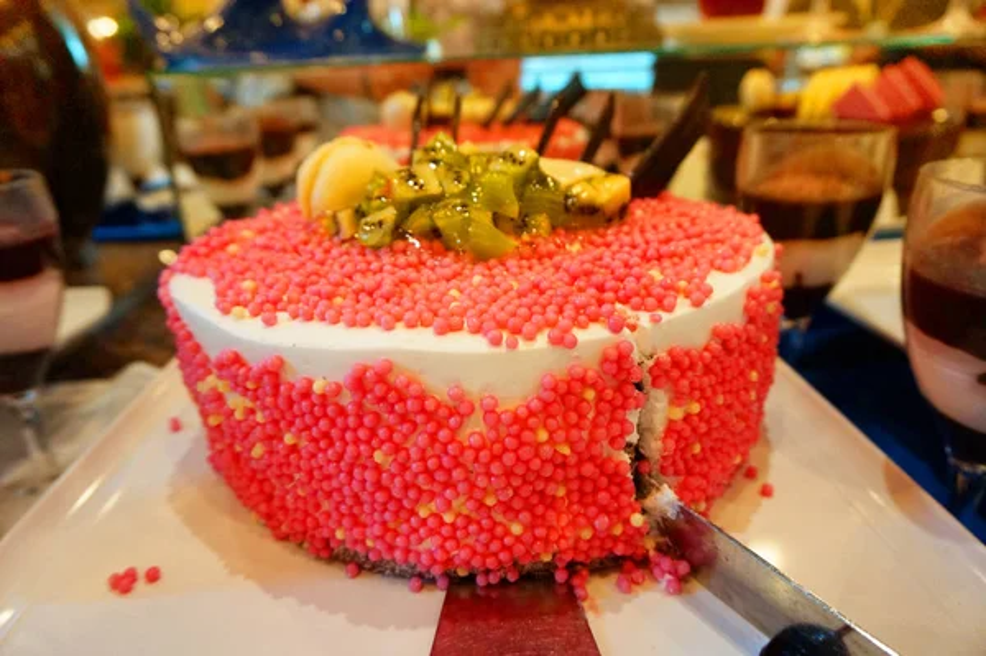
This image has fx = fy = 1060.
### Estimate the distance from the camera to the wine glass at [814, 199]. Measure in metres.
0.468

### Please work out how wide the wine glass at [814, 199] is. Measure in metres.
0.064

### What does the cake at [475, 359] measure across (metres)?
0.197

